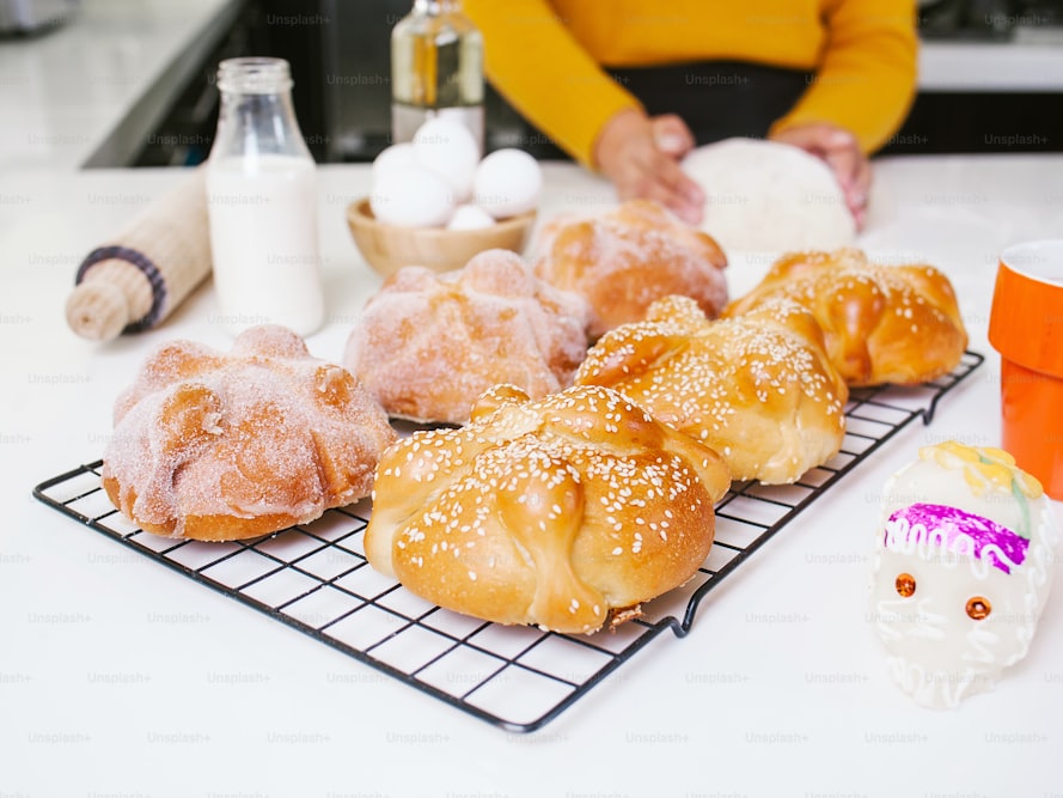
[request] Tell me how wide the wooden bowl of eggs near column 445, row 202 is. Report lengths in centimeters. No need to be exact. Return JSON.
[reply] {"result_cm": 13}
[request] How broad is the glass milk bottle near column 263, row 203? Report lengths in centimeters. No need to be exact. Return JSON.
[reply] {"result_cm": 7}
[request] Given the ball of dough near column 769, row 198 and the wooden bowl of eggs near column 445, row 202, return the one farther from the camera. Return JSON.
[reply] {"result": "ball of dough"}
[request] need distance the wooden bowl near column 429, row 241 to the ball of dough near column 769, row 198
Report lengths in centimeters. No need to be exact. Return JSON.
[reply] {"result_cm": 30}
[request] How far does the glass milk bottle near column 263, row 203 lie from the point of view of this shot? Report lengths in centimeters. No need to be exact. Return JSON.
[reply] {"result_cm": 98}
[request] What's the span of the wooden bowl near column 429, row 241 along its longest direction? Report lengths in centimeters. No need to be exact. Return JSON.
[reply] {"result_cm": 11}
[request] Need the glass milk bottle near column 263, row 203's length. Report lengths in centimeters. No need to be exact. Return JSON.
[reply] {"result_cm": 16}
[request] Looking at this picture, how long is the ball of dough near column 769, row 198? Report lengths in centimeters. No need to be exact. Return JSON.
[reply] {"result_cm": 14}
